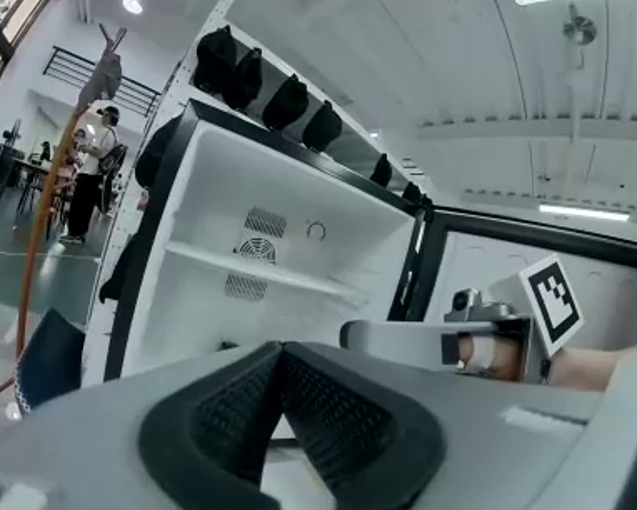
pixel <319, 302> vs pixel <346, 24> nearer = pixel <319, 302>
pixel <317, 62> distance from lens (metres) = 2.0
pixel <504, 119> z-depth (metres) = 2.2
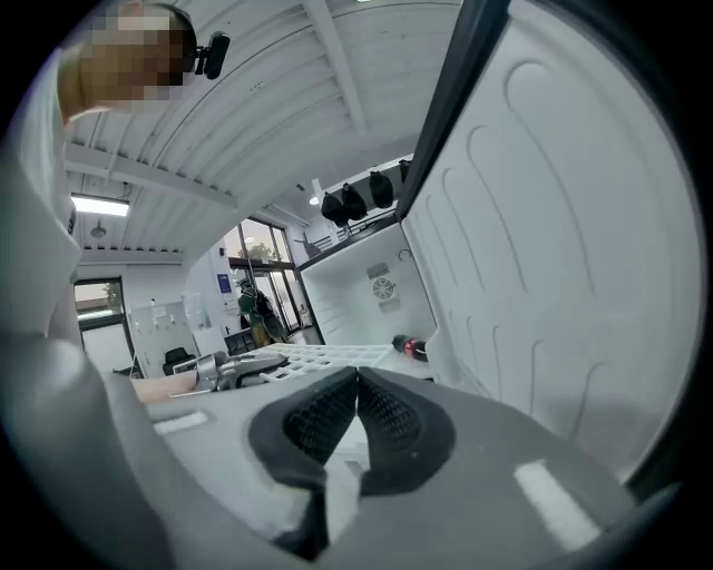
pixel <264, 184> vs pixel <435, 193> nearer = pixel <435, 193>
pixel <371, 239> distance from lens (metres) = 0.5
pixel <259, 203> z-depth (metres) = 2.2
